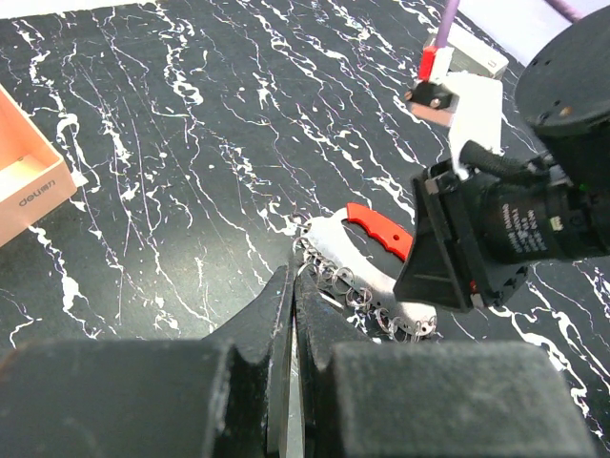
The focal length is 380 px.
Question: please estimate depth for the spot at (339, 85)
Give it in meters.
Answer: 0.485 m

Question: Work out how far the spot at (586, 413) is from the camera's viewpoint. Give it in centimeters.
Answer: 32.5 cm

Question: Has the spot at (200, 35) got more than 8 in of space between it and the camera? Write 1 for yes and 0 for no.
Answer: 1

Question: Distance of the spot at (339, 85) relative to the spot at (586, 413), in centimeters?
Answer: 43.3 cm

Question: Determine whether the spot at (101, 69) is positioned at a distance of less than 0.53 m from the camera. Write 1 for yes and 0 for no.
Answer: 1

